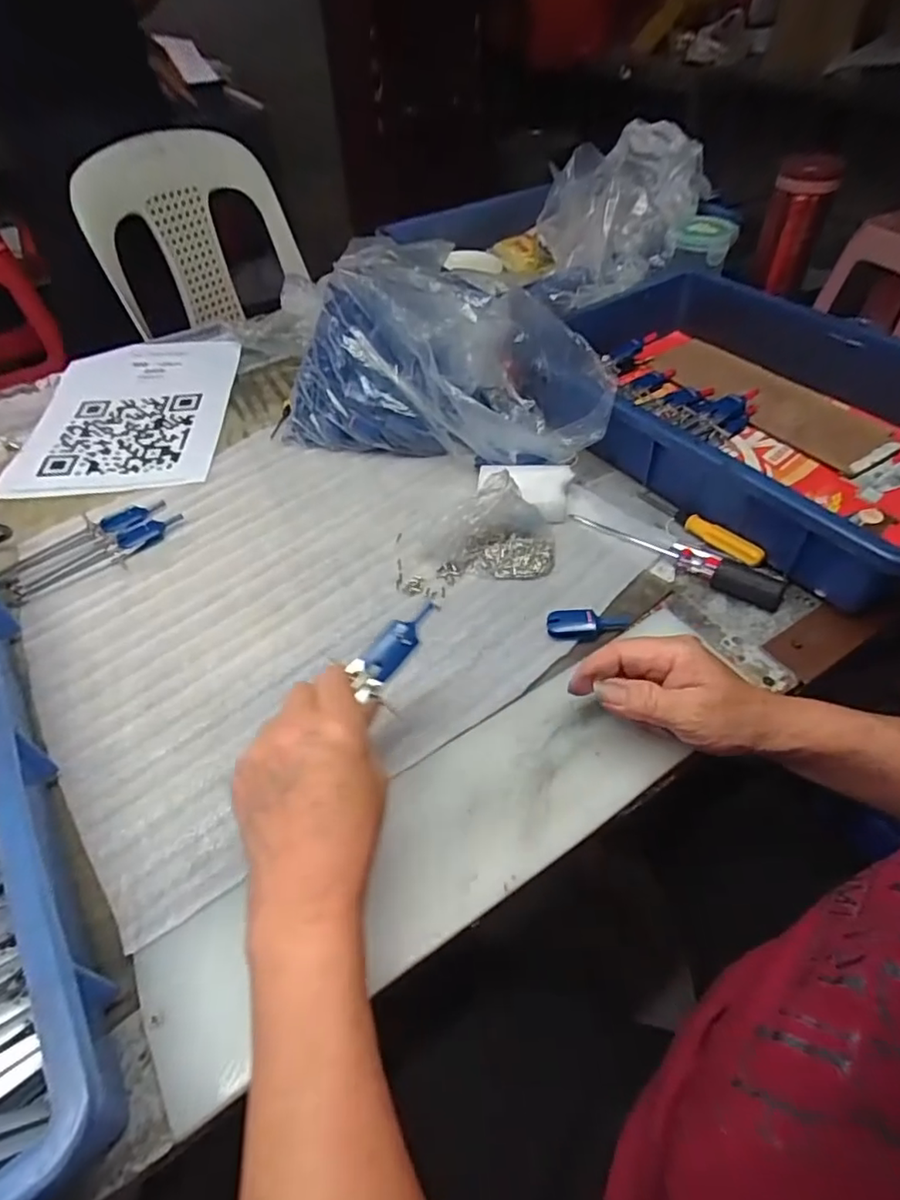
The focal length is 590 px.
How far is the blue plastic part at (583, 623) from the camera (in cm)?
43.8
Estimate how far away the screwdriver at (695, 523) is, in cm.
50.4
